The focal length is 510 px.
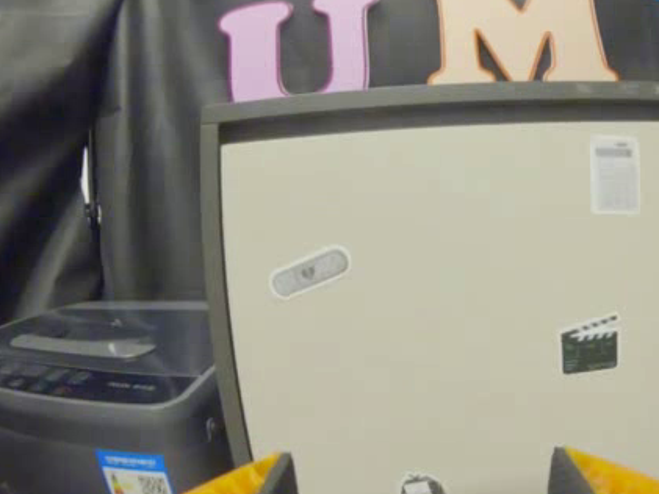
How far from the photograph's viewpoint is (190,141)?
0.741 m

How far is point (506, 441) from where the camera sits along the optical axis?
226 millimetres

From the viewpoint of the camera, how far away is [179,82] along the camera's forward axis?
2.468ft

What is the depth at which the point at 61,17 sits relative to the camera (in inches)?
28.64

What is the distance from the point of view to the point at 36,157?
732mm
